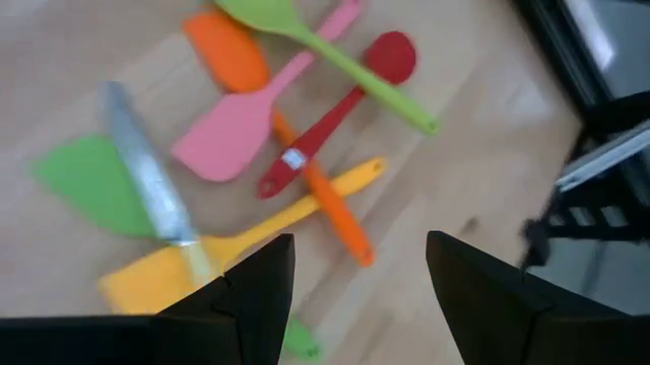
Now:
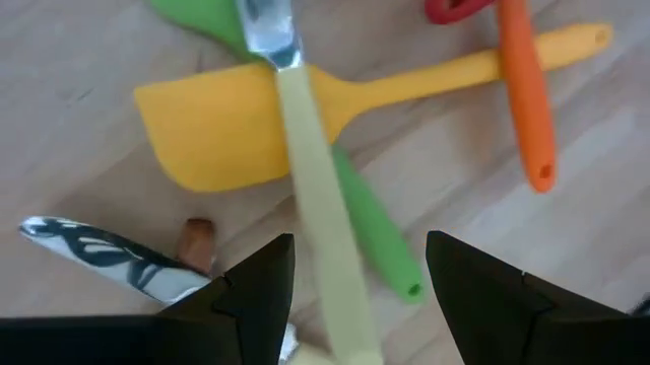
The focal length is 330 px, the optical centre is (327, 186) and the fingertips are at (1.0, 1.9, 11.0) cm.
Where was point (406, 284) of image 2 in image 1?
[304, 350]
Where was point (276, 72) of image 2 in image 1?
[182, 248]
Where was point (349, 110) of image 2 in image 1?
[231, 254]
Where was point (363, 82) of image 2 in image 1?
[238, 234]
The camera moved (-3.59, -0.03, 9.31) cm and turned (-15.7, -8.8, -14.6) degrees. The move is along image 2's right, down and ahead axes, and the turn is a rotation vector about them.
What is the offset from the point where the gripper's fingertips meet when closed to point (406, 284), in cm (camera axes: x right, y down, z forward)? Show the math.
Match in image 1: (304, 350)
Lens distortion: small
Corrected for the turn = (304, 350) rotated by (15.7, 8.8, 14.6) degrees = (328, 245)
Parallax in x = 328 - 406 = -78 px
Pixels from centre = 328 - 327 = 1 px
Depth = (focal length * move right - pixels from centre * move ahead) / parallax = (330 * (-3.59) - 1 * 9.31) / (-78) = (-1184.7 - 9.31) / (-78) = -1194.01 / (-78) = 15.3 cm
Right of the camera = (x - centre x) * depth / focal length = (406 - 327) * 15.3 / 330 = 3.7 cm
Down from the camera = (y - centre y) * depth / focal length = (284 - 186) * 15.3 / 330 = 4.5 cm
Offset = (right, down, depth) - fingertips = (3.7, 4.5, 15.3) - (1.0, 1.9, 11.0) = (2.7, 2.6, 4.3) cm
Would closing now pinch that exact spot? no
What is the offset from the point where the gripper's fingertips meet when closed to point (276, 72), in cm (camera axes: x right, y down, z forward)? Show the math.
Match in image 1: (182, 248)
Lens distortion: small
Corrected for the turn = (182, 248) rotated by (15.7, 8.8, 14.6) degrees = (240, 126)
Parallax in y = 126 - 72 = 54 px
Pixels from centre = 126 - 186 = -60 px
Depth = (focal length * move down - pixels from centre * move ahead) / parallax = (330 * (-0.03) - (-60) * 9.31) / 54 = (-9.9 - (-558.6)) / 54 = 548.7 / 54 = 10.2 cm
Right of the camera = (x - centre x) * depth / focal length = (276 - 327) * 10.2 / 330 = -1.6 cm
Down from the camera = (y - centre y) * depth / focal length = (72 - 186) * 10.2 / 330 = -3.5 cm
Offset = (right, down, depth) - fingertips = (-1.6, -3.5, 10.2) - (1.0, 1.9, 11.0) = (-2.6, -5.4, -0.8) cm
Would closing now pinch that exact spot? no
